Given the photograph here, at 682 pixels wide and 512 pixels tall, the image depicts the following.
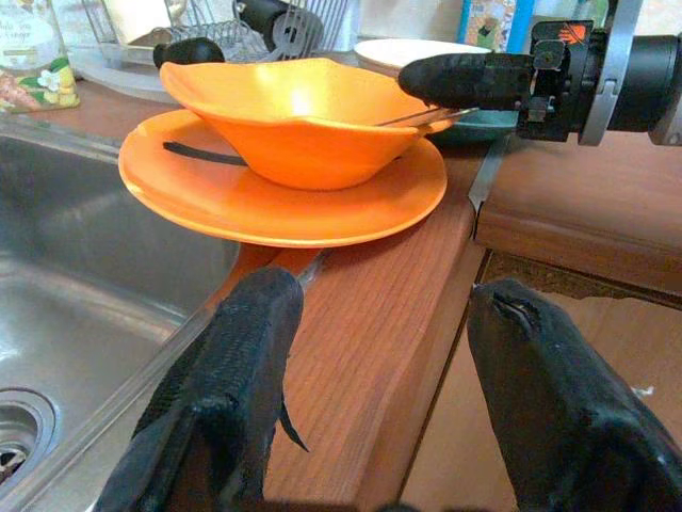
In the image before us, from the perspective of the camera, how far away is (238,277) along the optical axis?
218 millimetres

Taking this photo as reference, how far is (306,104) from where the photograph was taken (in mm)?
351

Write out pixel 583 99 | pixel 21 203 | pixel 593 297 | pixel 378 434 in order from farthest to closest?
1. pixel 21 203
2. pixel 593 297
3. pixel 583 99
4. pixel 378 434

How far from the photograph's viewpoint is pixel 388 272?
0.23m

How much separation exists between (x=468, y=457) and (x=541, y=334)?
49.7 centimetres

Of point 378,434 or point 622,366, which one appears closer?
point 378,434

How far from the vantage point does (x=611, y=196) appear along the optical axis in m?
0.35

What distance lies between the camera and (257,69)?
13.39 inches

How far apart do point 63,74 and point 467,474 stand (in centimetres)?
62.3

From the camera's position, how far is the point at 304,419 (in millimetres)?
151

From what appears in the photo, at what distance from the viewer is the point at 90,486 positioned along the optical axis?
0.411 feet

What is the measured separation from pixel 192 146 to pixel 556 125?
240 millimetres

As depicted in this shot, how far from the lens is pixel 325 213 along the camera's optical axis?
25.6 centimetres

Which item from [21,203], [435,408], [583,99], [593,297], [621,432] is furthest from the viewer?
[435,408]

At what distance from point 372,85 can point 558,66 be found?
0.17 meters

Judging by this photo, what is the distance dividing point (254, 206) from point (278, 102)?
12.8 cm

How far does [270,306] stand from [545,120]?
209 mm

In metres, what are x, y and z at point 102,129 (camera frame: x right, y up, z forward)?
(-0.223, 0.118, 0.396)

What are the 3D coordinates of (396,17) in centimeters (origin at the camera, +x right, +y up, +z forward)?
(9.7, 44.2, 78.8)

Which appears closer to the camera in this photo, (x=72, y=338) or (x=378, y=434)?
(x=378, y=434)

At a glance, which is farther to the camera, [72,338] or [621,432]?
[72,338]

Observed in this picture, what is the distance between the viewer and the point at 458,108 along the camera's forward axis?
0.808ft

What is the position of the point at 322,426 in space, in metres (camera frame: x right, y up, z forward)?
(-0.008, -0.059, 0.150)
